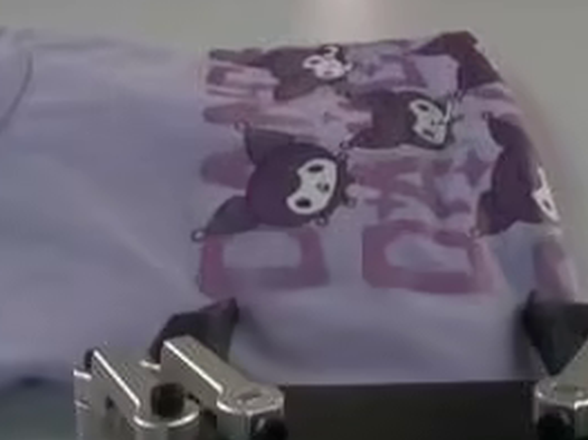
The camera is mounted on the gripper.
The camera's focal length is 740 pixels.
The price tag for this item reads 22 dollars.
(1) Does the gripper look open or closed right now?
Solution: The gripper looks open, with its two fingers spread well apart.
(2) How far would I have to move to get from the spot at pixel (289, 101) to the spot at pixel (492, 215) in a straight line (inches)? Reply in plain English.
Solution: My estimate is 3.8 inches.
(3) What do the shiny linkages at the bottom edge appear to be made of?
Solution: They appear to be made of silver-coloured metal.
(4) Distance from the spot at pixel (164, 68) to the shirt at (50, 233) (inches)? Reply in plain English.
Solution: Roughly 3.7 inches.
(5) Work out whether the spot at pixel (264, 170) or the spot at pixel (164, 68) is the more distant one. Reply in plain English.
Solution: It's the spot at pixel (164, 68).
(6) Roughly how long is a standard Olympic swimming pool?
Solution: An Olympic swimming pool is 50 metres long.
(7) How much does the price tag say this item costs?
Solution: The price tag says it costs 22 dollars.
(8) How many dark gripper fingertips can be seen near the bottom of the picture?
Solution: Two
